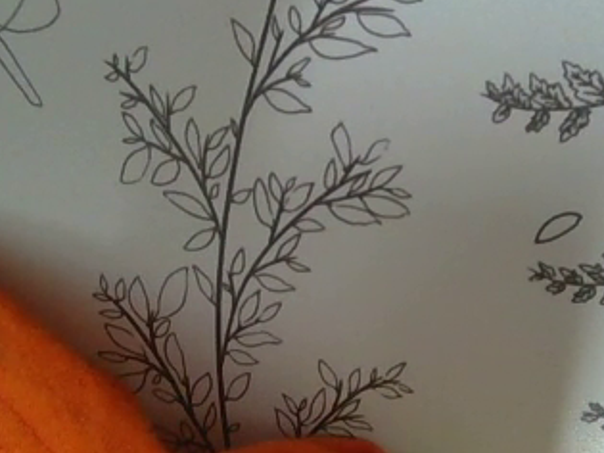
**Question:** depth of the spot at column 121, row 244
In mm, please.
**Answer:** 88 mm.

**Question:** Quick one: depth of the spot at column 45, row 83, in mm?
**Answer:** 84 mm.

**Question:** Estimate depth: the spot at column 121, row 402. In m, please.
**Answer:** 0.092 m.

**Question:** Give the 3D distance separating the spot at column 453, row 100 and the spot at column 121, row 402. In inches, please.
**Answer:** 2.1 in.

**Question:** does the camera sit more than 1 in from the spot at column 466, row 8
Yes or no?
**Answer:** Yes.

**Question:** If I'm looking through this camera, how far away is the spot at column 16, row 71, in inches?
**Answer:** 3.3 in.

